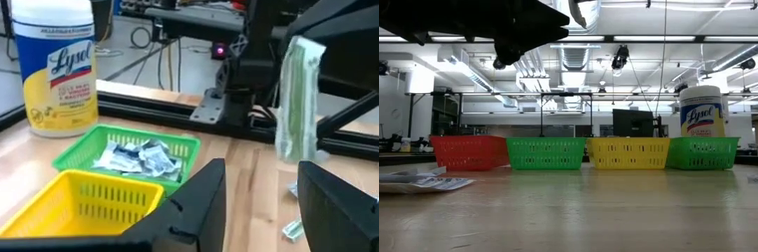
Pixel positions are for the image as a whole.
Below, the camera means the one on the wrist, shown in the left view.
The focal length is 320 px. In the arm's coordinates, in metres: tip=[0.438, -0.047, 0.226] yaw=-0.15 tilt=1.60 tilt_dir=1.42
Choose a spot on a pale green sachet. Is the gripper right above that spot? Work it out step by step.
Pale green sachet: at (298, 99)
Where the gripper would land: (265, 173)
Offset right in the image ≈ 0.006 m
Offset up in the image ≈ 0.003 m
Image right, in the arm's axes = (cos(yaw), sin(yaw)) = (cos(-0.15), sin(-0.15)) = (0.989, -0.149)
Image up, in the arm's axes = (-sin(yaw), cos(yaw)) = (0.149, 0.989)
Move = offset right × image right + offset up × image up = 0.006 × (0.989, -0.149) + 0.003 × (0.149, 0.989) = (0.006, 0.002) m
New position = tip + move = (0.438, -0.047) + (0.006, 0.002) = (0.444, -0.045) m
Distance to move = √(0.006² + 0.002²) = 0.006 m
Lined up (within 0.02 m)? 0.006 < 0.02, so yes
